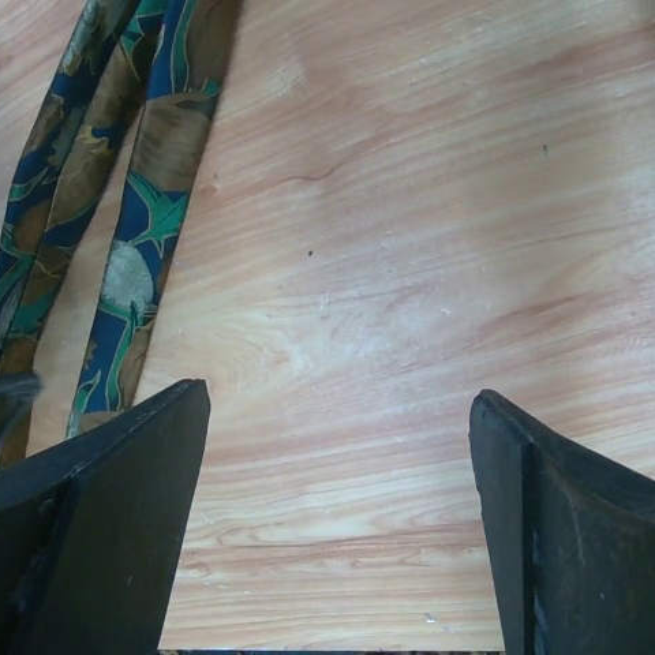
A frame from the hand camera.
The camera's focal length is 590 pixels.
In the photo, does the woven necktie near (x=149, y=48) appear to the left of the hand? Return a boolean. true
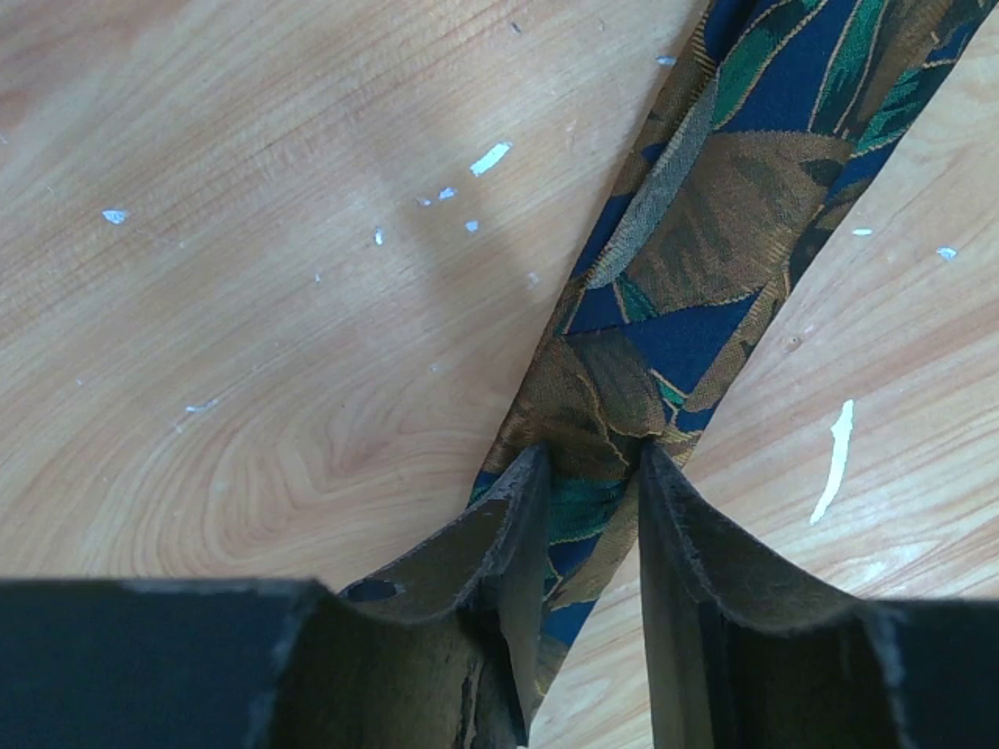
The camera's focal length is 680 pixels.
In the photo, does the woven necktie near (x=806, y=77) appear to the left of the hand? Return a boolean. false
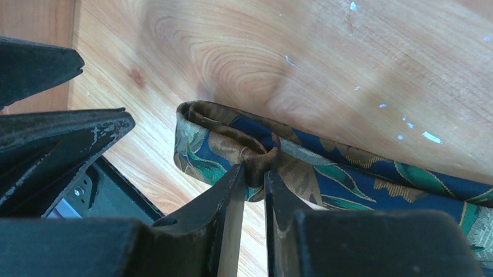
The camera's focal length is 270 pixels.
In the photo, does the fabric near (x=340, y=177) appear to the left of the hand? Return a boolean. false
